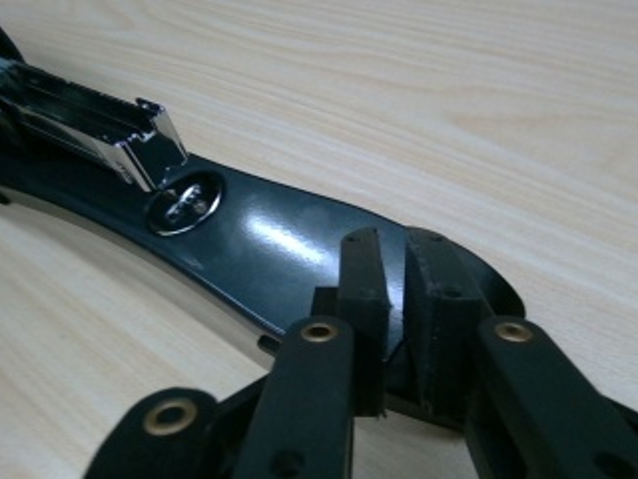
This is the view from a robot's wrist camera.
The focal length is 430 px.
line length the shiny staple channel at (x=82, y=110) to the round anvil plate at (x=184, y=200) (centimeters): 4
the shiny staple channel depth value (centimeters): 13
distance from camera to the round anvil plate (centimeters): 14
